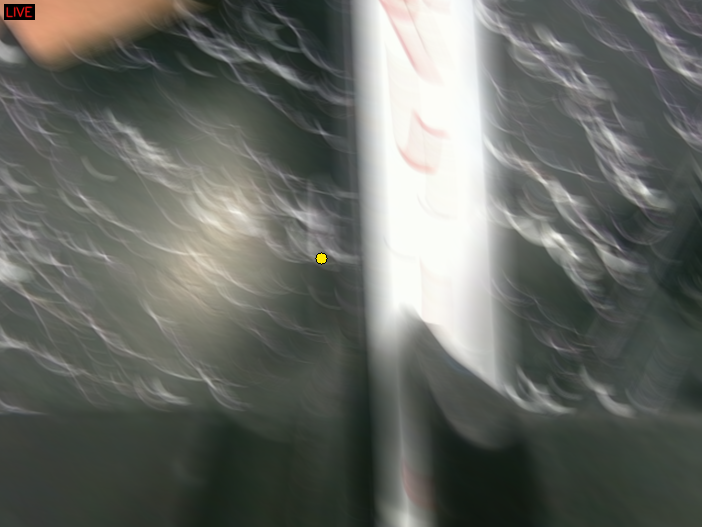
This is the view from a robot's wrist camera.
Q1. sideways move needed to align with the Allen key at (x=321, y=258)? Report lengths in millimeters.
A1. Left 50 mm.

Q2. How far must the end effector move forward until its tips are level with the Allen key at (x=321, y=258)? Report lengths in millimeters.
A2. About 156 mm.

